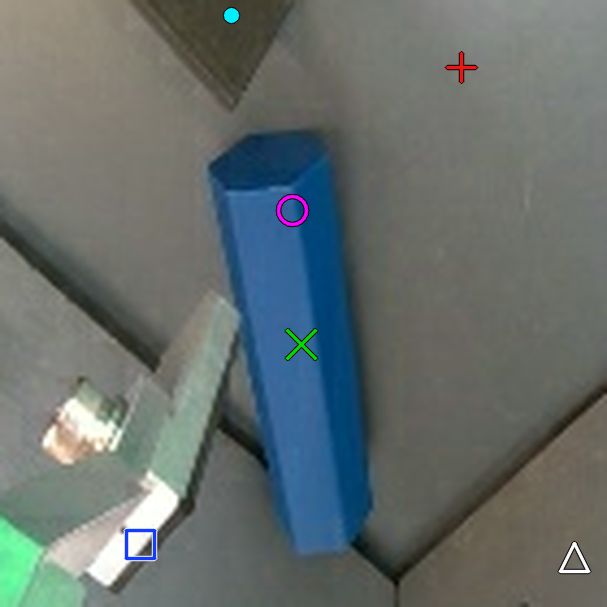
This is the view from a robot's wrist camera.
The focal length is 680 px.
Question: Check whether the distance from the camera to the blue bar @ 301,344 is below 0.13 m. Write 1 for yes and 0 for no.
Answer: 0

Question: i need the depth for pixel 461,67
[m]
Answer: approximately 0.282 m

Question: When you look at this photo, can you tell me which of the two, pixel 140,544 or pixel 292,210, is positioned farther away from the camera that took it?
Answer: pixel 292,210

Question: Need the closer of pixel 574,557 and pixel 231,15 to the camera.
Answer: pixel 231,15

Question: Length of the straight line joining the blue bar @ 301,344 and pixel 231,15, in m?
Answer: approximately 0.100 m

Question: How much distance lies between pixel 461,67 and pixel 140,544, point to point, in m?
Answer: approximately 0.215 m

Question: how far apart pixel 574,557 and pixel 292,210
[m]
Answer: approximately 0.198 m

